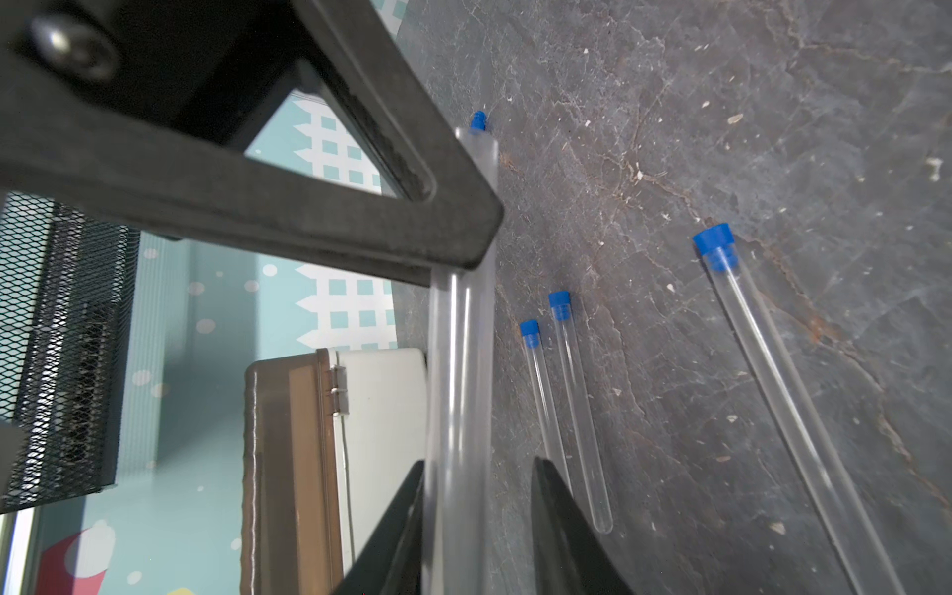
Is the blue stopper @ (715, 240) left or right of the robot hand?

Right

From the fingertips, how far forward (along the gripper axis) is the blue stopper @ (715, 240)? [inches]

About 3.9 in

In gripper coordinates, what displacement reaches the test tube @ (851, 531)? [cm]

15.3 cm to the right, 5.9 cm down and 1.8 cm forward

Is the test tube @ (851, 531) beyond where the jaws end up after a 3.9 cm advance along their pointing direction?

No

